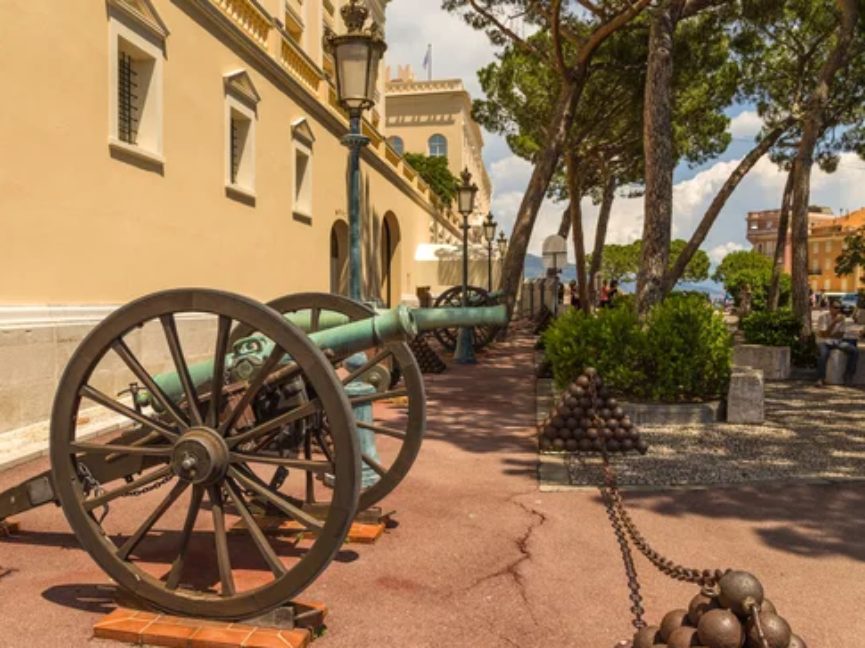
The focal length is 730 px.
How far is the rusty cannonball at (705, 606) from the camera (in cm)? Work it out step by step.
Endpoints: (688, 621), (717, 598)
Real size ≈ 11.1 cm
Size in the image = √((717 − 688)² + (621 − 598)²) = 37 px
Depth = focal length × real size / size in the image = 730 × 11.1 / 37 = 219.0 cm
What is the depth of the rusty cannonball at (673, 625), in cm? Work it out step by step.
Endpoints: (659, 634), (687, 613)
Real size ≈ 10.6 cm
Size in the image = √((687 − 659)² + (634 − 613)²) = 35 px
Depth = focal length × real size / size in the image = 730 × 10.6 / 35 = 221.1 cm
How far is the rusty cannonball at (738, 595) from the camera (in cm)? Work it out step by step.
Endpoints: (717, 592), (764, 592)
Real size ≈ 12.9 cm
Size in the image = 764 − 717 = 47 px
Depth = focal length × real size / size in the image = 730 × 12.9 / 47 = 200.4 cm
